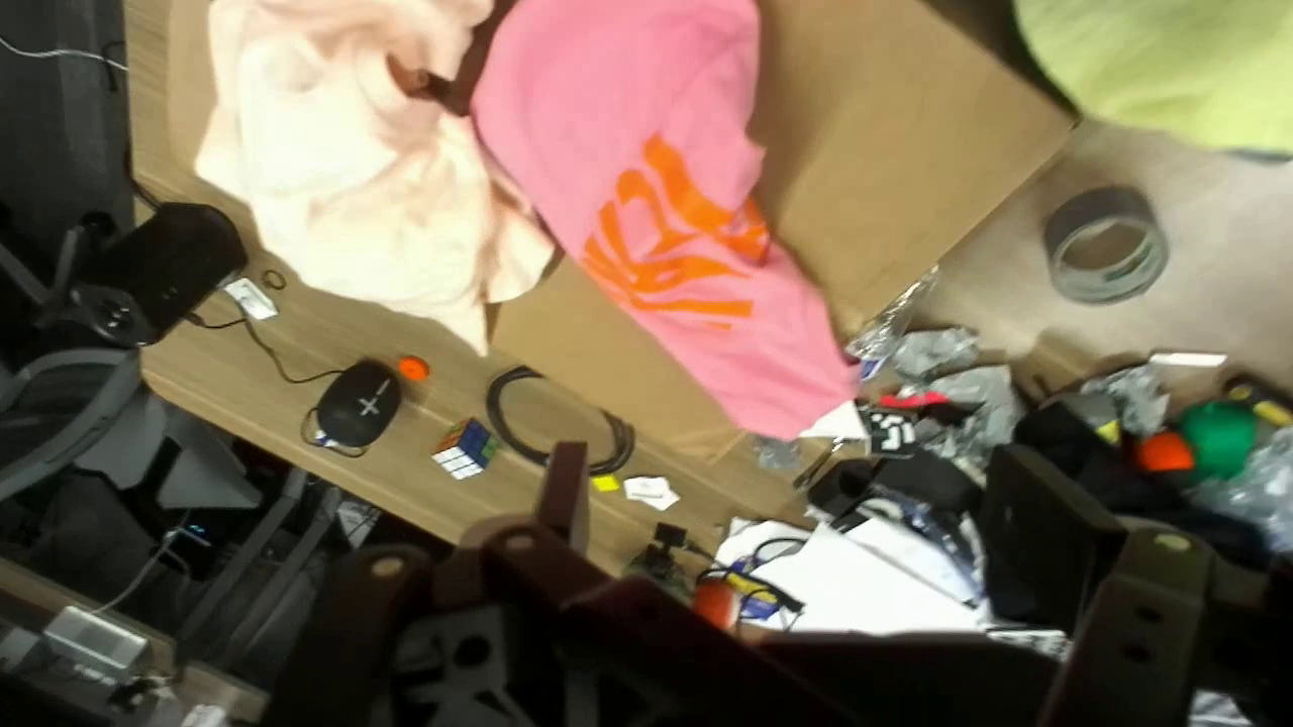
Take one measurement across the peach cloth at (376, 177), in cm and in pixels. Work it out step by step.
True span: about 19.7 cm
Endpoints: (202, 177), (505, 177)
Span in the image = 505 - 202 = 303 px
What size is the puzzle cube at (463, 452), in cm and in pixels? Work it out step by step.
True span: about 8.5 cm
Endpoints: (447, 471), (485, 429)
Span in the image = sqrt((485 - 447)^2 + (471 - 429)^2) = 57 px
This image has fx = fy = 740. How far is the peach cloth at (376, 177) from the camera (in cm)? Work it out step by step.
Depth = focal length * true span / span in the image = 740 * 19.7 / 303 = 48.1 cm
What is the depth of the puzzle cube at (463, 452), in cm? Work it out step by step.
Depth = focal length * true span / span in the image = 740 * 8.5 / 57 = 110.4 cm
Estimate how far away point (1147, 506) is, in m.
0.722
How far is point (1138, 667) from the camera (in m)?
0.082
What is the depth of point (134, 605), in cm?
246.5
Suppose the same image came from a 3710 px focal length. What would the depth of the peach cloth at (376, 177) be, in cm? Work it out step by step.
Depth = focal length * true span / span in the image = 3710 * 19.7 / 303 = 241.2 cm
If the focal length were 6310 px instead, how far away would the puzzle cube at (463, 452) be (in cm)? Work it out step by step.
Depth = focal length * true span / span in the image = 6310 * 8.5 / 57 = 941.0 cm
